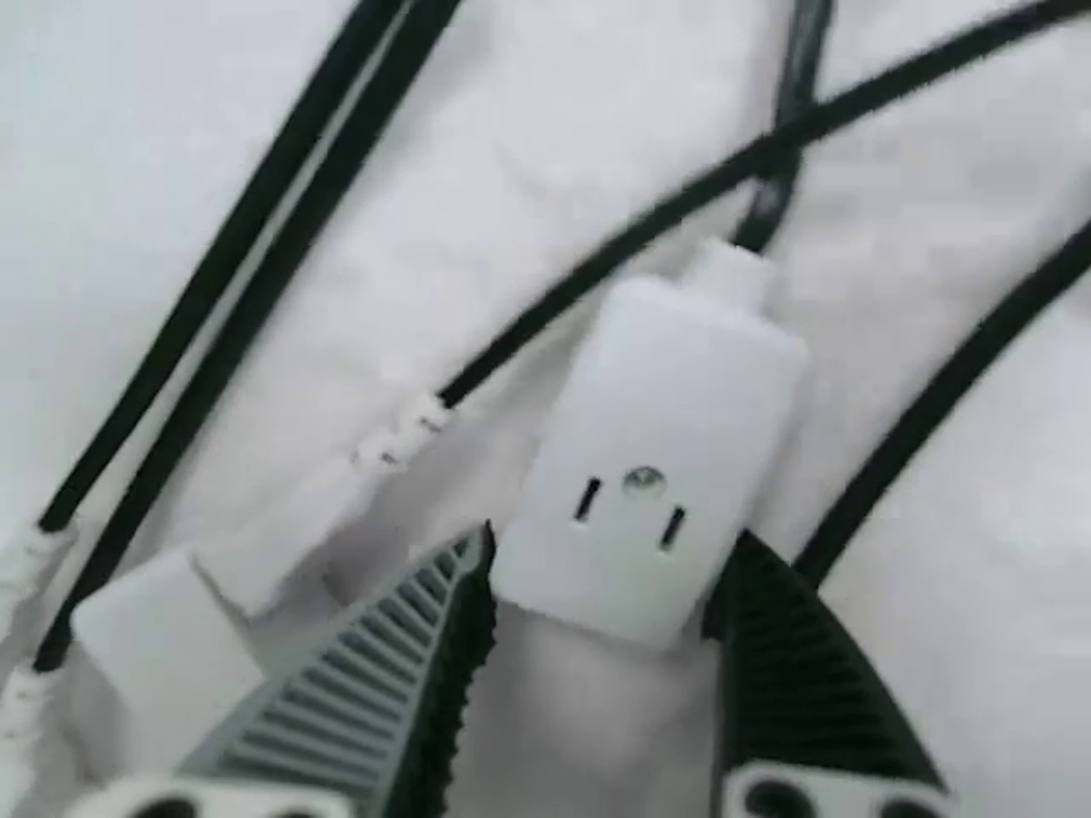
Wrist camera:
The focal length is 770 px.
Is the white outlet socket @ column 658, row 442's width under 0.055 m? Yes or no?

Yes.

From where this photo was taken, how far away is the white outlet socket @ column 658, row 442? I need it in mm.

Approx. 98 mm.

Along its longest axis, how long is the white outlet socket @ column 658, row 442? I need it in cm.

Approx. 5.5 cm.

